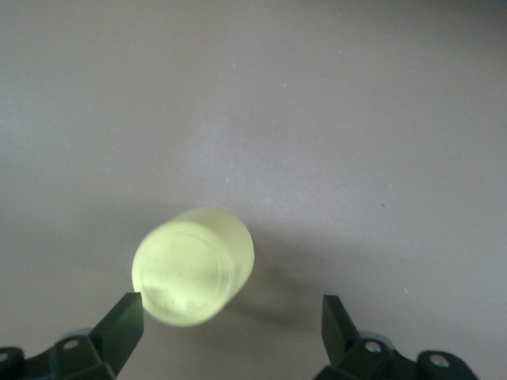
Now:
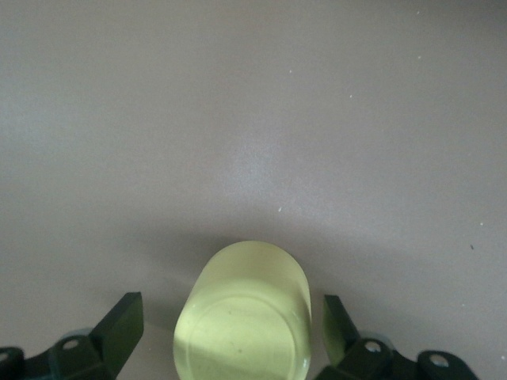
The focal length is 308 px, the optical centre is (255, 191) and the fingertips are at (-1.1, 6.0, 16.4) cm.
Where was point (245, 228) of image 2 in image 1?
[200, 197]
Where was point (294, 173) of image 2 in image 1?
[238, 150]
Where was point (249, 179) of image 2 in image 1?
[201, 156]
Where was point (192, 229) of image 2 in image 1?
[155, 200]
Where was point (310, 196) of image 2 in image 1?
[253, 168]
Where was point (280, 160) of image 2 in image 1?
[226, 139]
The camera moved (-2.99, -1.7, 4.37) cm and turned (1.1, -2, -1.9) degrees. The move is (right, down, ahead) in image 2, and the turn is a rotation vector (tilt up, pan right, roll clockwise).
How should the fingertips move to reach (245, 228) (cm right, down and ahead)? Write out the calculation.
Match in image 1: (200, 197)
Lens distortion: small
With the camera's turn undone = (200, 197) rotated by (-1.1, 2, 1.9) degrees = (211, 201)
Parallax in x = 211 - 245 = -34 px
Pixels from centre = 211 - 255 = -44 px
Depth = (focal length × move right - pixels from centre × move ahead) / parallax = (308 × (-2.99) - (-44) × 4.37) / (-34) = (-920.92 - (-192.28)) / (-34) = -728.64 / (-34) = 21.4 cm
Right of the camera = (x - centre x) × depth / focal length = (245 - 255) × 21.4 / 308 = -0.7 cm
Down from the camera = (y - centre y) × depth / focal length = (228 - 191) × 21.4 / 308 = 2.6 cm
From the fingertips = (right, down, depth) - fingertips = (-0.7, 2.6, 21.4) - (-1.1, 6.0, 16.4) = (0.4, -3.4, 5.0) cm
Would closing now pinch that exact spot? no
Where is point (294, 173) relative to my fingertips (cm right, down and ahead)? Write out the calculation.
Match in image 1: (238, 150)
Lens distortion: small
With the camera's turn undone = (238, 150) rotated by (-1.1, 2, 1.9) degrees = (250, 156)
Parallax in x = 250 - 294 = -44 px
Pixels from centre = 250 - 255 = -5 px
Depth = (focal length × move right - pixels from centre × move ahead) / parallax = (308 × (-2.99) - (-5) × 4.37) / (-44) = (-920.92 - (-21.85)) / (-44) = -899.07 / (-44) = 20.4 cm
Right of the camera = (x - centre x) × depth / focal length = (294 - 255) × 20.4 / 308 = 2.6 cm
Down from the camera = (y - centre y) × depth / focal length = (173 - 191) × 20.4 / 308 = -1.2 cm
From the fingertips = (right, down, depth) - fingertips = (2.6, -1.2, 20.4) - (-1.1, 6.0, 16.4) = (3.7, -7.2, 4.0) cm
Would closing now pinch that exact spot? no
